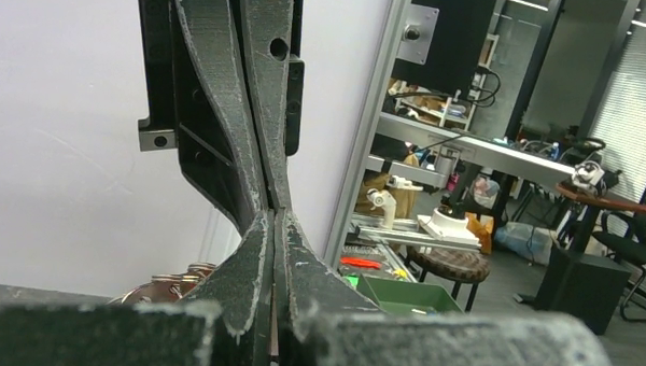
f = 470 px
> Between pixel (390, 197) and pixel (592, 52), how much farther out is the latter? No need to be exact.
About 2.92 m.
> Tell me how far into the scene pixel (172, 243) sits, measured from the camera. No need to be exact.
About 0.87 m.
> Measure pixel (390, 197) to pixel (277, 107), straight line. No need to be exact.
About 1.35 m.
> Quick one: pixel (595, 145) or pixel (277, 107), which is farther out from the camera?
Pixel (595, 145).
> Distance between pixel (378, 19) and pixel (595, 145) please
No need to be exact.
About 4.14 m.
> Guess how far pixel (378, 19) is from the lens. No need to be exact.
About 0.82 m.
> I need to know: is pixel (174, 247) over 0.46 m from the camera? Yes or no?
Yes.
